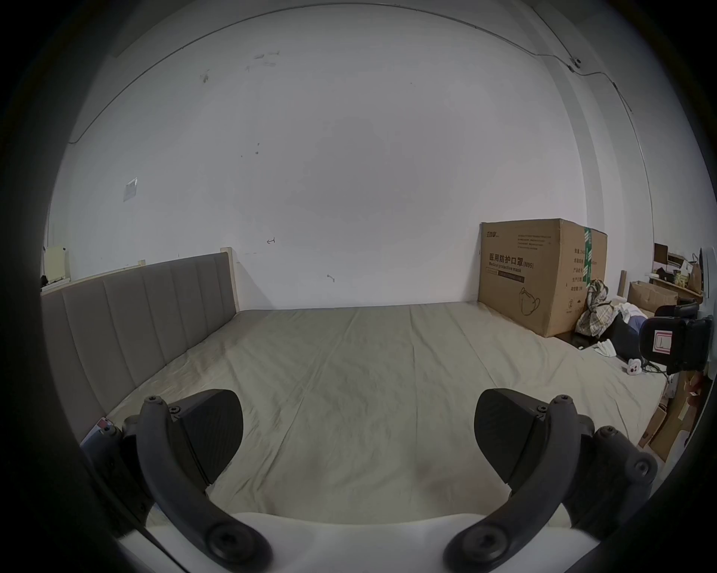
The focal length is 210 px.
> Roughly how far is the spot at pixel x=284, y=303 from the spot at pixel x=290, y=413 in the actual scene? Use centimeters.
Roughly 85.2cm in a straight line.
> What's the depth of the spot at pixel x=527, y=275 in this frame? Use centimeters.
Looks like 78.3cm.
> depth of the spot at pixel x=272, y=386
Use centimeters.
It's roughly 49.5cm from the lens.
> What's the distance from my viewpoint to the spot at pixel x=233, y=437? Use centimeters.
About 6.4cm from the camera.
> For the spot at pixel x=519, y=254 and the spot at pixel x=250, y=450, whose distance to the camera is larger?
the spot at pixel x=519, y=254
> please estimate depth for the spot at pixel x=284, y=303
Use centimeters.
About 118.5cm from the camera.
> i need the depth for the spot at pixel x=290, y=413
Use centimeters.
Its depth is about 40.4cm.
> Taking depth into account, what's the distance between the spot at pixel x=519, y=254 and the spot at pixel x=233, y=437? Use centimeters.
~114.9cm
